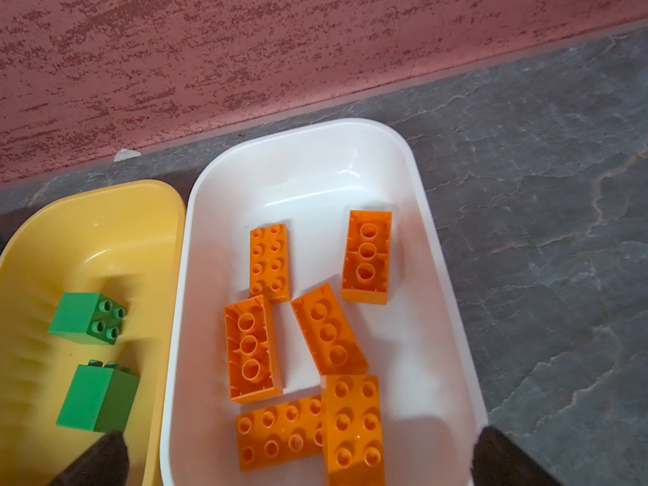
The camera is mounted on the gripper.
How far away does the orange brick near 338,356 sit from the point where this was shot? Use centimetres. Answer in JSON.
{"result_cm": 24}

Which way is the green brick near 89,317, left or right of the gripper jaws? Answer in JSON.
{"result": "left"}

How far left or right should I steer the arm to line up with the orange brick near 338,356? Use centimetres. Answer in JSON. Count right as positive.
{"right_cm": 3}

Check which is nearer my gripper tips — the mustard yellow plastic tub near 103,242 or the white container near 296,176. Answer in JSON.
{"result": "white container"}

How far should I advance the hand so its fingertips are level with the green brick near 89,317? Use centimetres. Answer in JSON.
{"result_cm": 16}

